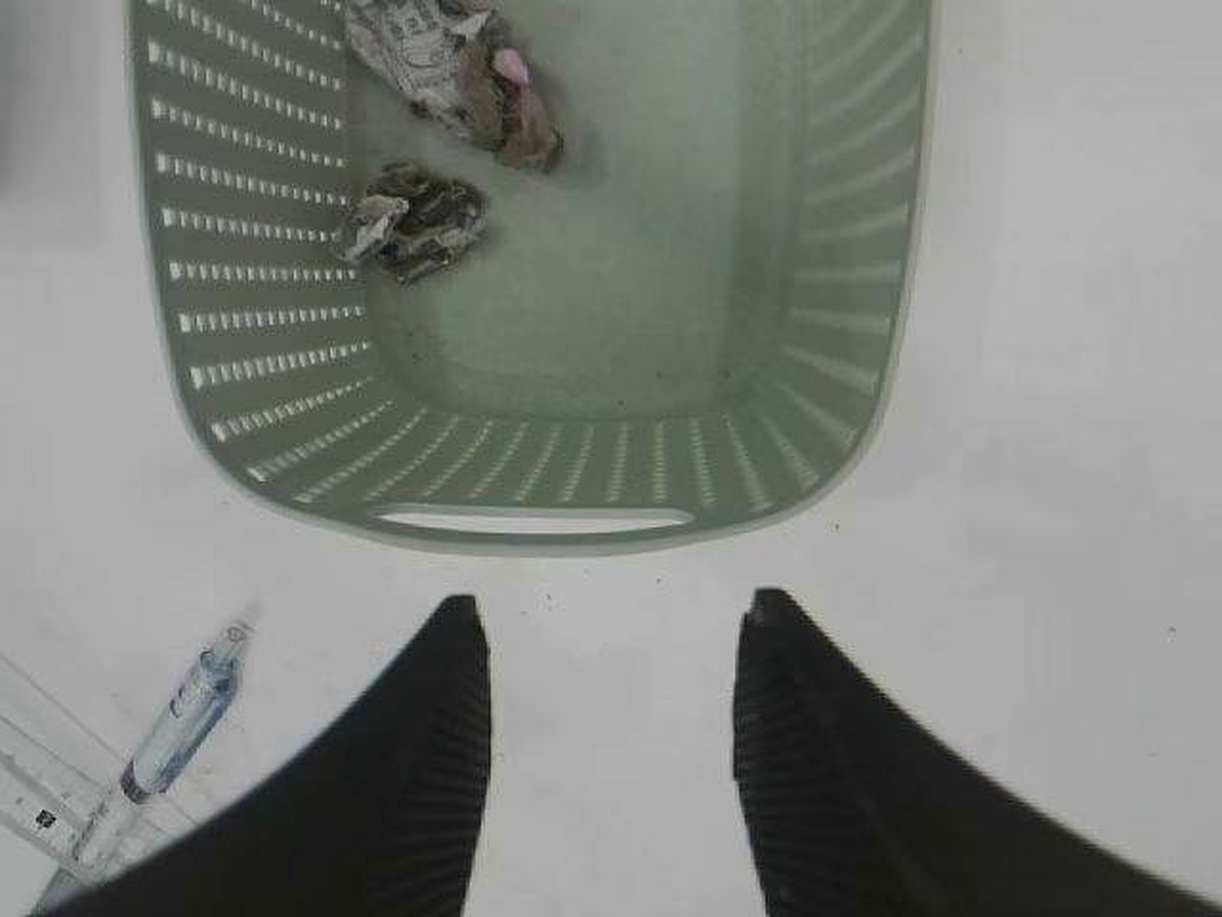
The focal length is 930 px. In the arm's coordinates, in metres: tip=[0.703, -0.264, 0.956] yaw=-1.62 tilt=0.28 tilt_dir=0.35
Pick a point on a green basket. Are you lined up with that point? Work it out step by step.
Green basket: pixel (655, 363)
Spot straight below the gripper: (651, 425)
Error right in the image ≈ 0.000 m
Error up in the image ≈ 0.016 m
Image right, in the arm's axes = (cos(yaw), sin(yaw)) = (cos(-1.62), sin(-1.62)) = (-0.049, -0.999)
Image up, in the arm's axes = (-sin(yaw), cos(yaw)) = (0.999, -0.049)
Move = error right × image right + error up × image up = 0.000 × (-0.049, -0.999) + 0.016 × (0.999, -0.049) = (0.016, -0.001) m
New position = tip + move = (0.703, -0.264) + (0.016, -0.001) = (0.719, -0.265) m
Length of the move = √(0.016² + (-0.001)²) = 0.016 m
Lined up (within 0.02 m)? 0.016 < 0.02, so yes
